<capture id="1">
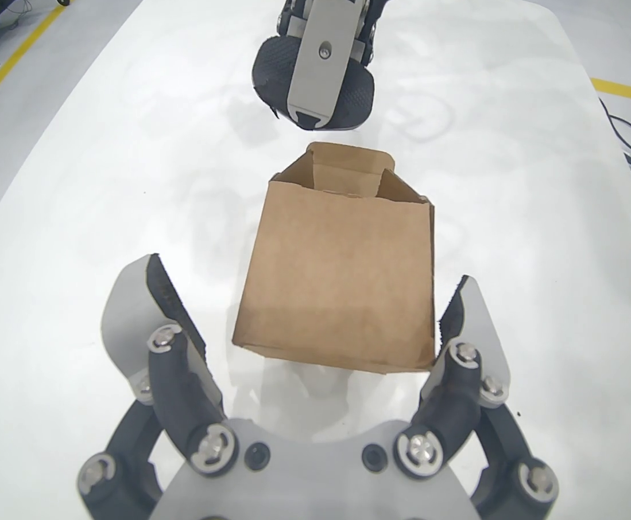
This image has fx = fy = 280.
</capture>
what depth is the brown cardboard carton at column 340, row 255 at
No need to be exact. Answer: About 12 centimetres.
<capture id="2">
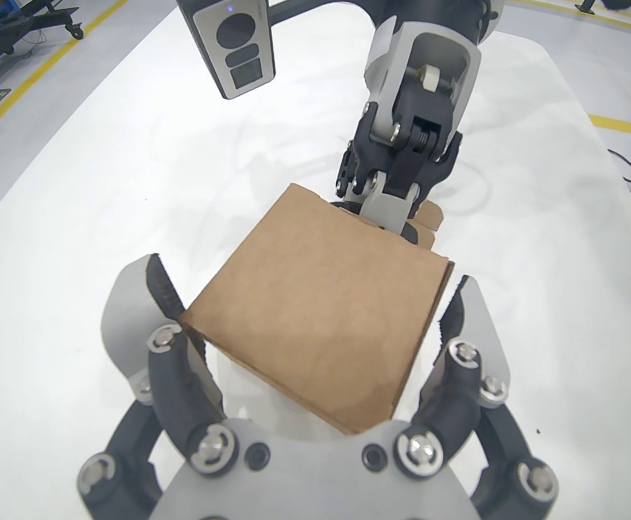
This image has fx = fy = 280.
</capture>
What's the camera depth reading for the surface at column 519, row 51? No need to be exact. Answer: About 40 centimetres.
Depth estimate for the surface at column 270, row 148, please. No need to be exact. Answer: About 26 centimetres.
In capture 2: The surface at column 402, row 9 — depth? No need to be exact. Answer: About 13 centimetres.
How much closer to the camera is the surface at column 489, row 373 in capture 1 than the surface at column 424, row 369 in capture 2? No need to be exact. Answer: 9 centimetres.
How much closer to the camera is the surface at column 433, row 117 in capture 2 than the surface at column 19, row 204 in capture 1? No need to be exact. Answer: 11 centimetres.
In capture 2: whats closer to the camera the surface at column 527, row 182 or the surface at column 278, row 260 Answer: The surface at column 278, row 260.
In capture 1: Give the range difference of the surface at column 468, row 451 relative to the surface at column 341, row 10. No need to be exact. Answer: About 6 centimetres.
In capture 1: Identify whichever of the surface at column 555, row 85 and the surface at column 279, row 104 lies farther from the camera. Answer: The surface at column 555, row 85.
